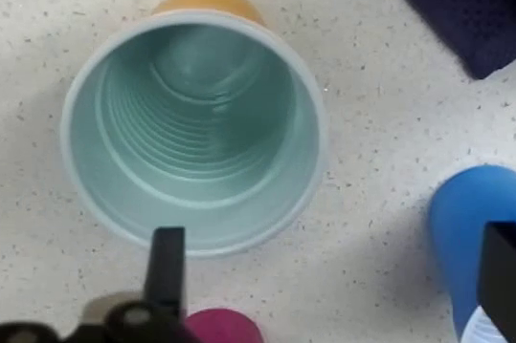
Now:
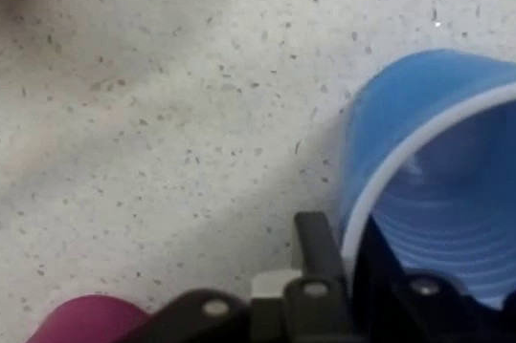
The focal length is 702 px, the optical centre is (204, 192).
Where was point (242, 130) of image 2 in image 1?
[336, 211]
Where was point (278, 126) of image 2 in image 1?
[359, 210]
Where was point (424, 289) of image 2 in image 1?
on the gripper
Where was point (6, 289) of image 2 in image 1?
hidden
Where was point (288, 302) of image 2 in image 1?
on the gripper
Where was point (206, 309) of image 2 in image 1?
on the gripper
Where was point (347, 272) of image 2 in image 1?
on the gripper
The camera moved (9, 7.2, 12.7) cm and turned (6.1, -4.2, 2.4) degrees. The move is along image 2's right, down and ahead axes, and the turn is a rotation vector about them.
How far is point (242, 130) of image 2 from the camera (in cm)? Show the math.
In image 1: (336, 211)
Lens distortion: small
Without the rotation = (336, 211) rotated by (-6.1, 4.2, -2.4) degrees = (394, 280)
Disparity in x = 394 - 242 = 152 px
Pixels from centre = 394 - 204 = 190 px
Depth = (focal length * move right - pixels from centre * move ahead) / disparity = (702 * 9 - 190 * 12.7) / 152 = (6318 - 2413) / 152 = 3905 / 152 = 25.7 cm
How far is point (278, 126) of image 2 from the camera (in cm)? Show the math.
In image 1: (359, 210)
Lens distortion: small
Without the rotation = (359, 210) rotated by (-6.1, 4.2, -2.4) degrees = (418, 279)
Disparity in y = 279 - 126 = 153 px
Pixels from centre = 279 - 192 = 87 px
Depth = (focal length * move down - pixels from centre * move ahead) / disparity = (702 * 7.2 - 87 * 12.7) / 153 = (5054.4 - 1104.9) / 153 = 3949.5 / 153 = 25.8 cm
